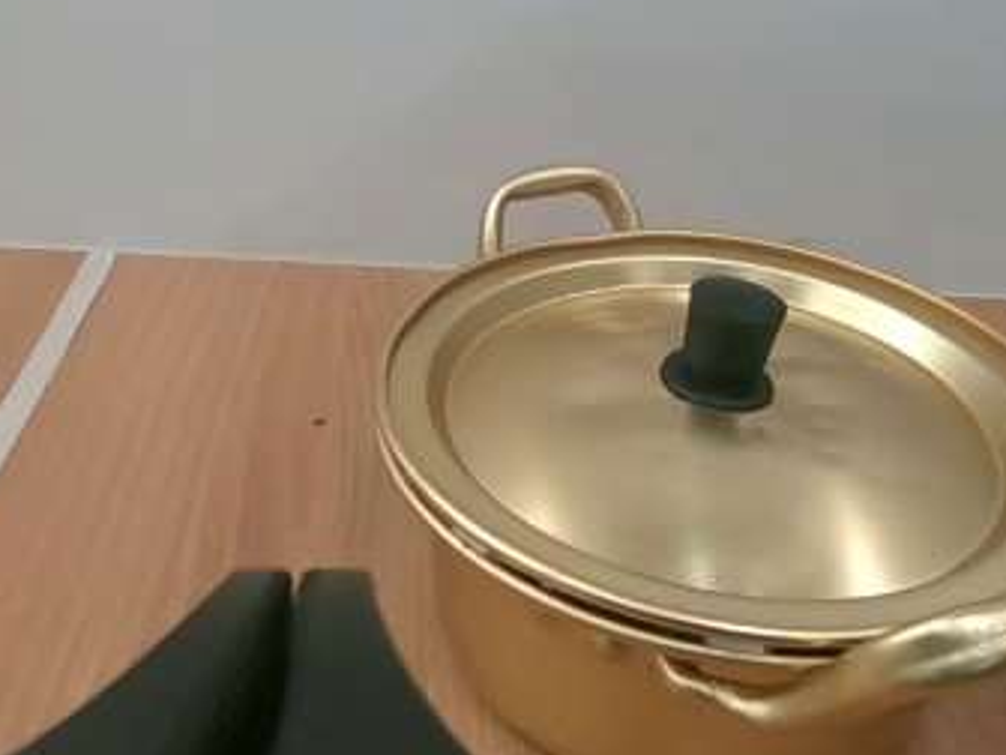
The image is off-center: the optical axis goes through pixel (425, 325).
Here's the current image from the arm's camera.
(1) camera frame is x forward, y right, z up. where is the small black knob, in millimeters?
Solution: [268, 70, -5]
